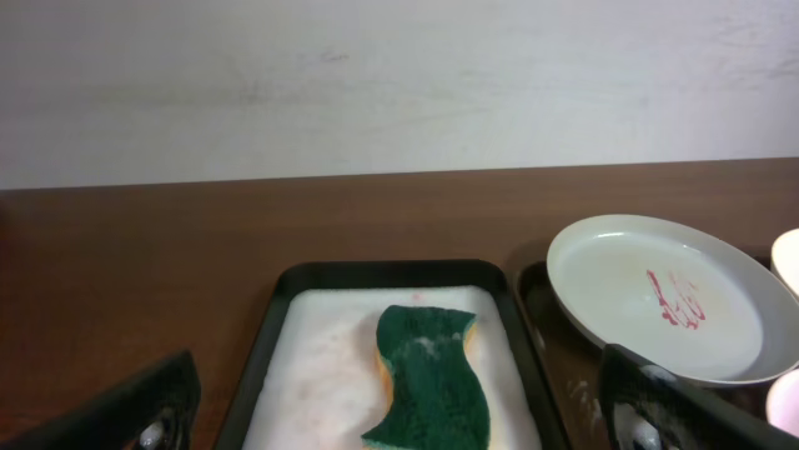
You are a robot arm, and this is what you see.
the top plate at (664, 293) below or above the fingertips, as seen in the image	Above.
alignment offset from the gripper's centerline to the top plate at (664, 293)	23.3 cm to the right / 13.7 cm down.
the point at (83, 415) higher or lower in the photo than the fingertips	Lower.
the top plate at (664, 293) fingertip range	34.9 cm.
